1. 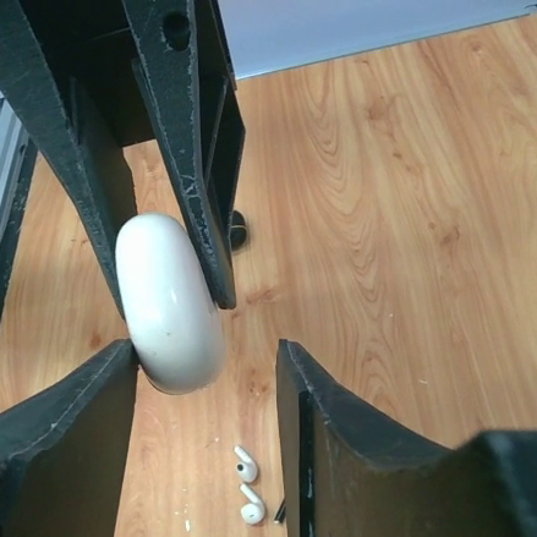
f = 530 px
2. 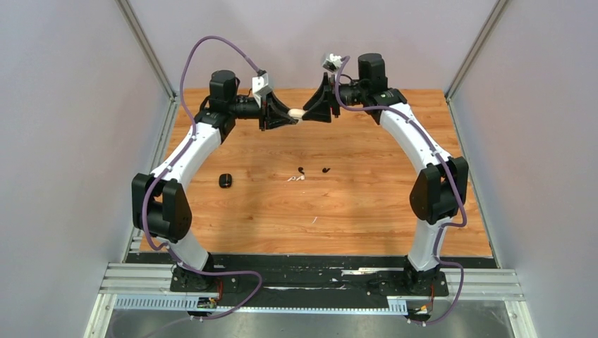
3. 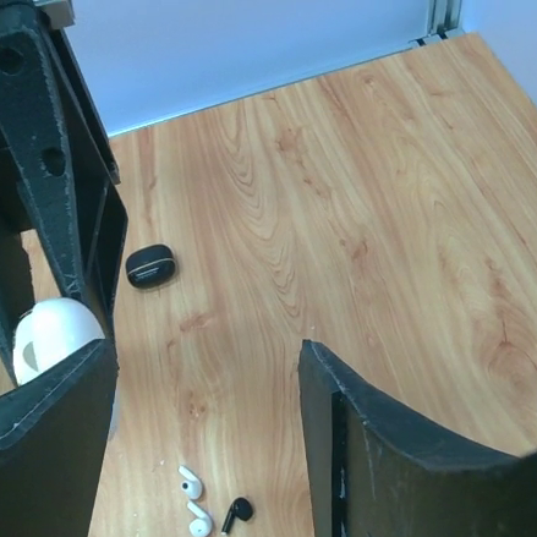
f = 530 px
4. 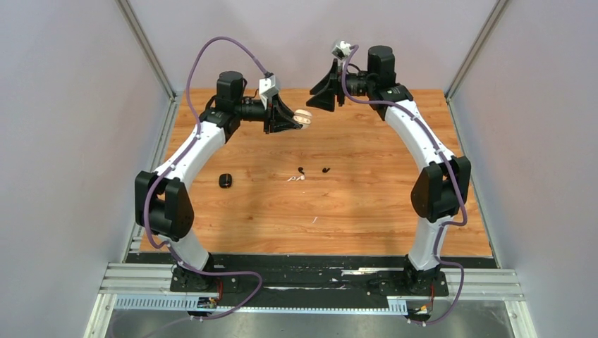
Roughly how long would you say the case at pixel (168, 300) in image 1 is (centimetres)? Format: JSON {"answer_cm": 5.1}
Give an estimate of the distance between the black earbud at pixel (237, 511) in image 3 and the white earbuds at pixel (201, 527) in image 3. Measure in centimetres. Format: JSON {"answer_cm": 3.2}
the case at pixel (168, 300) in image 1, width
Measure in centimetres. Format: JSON {"answer_cm": 2.3}
